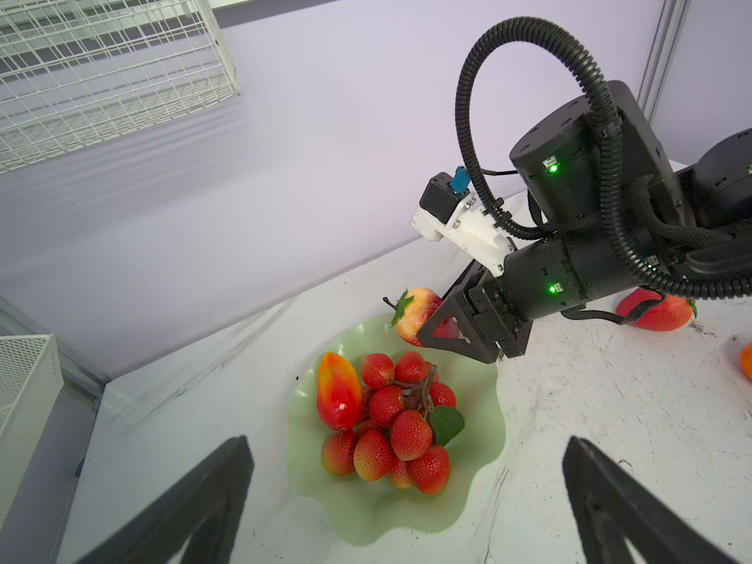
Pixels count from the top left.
Along the approach axis only, how far from the fingertips to the pale green fruit bowl located at [366, 508]?
10.7 cm forward.
Looking at the image, does the pale green fruit bowl located at [366, 508] sit to the right of the end effector?
No.
To aim at the pale green fruit bowl located at [366, 508], must I shift up or down in what my camera sees?
Down, toward the pale green fruit bowl located at [366, 508].
